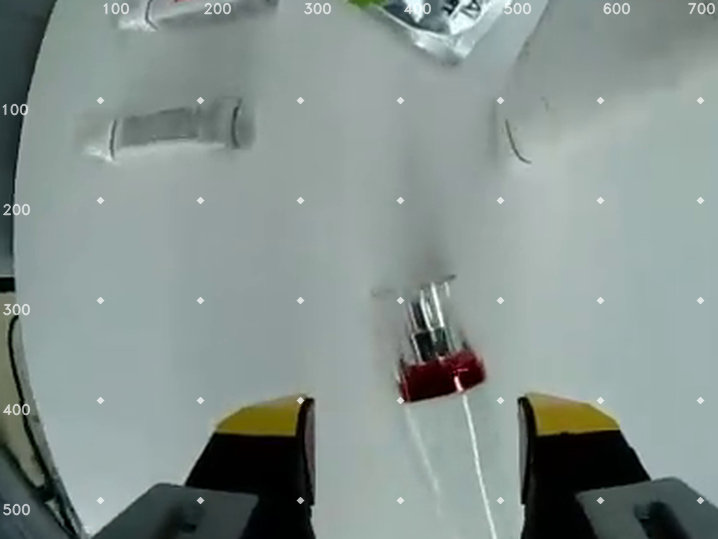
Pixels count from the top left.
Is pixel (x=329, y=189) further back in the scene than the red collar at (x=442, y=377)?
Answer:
Yes
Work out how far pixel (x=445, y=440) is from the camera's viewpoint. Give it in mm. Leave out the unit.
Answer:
187
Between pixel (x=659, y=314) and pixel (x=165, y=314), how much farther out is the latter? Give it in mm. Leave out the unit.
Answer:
45
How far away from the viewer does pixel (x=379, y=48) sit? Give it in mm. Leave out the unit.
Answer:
181
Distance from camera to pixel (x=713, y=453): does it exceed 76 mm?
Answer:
Yes
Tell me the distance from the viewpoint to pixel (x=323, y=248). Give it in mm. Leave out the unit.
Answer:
191
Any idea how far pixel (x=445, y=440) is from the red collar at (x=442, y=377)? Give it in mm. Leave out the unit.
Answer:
62
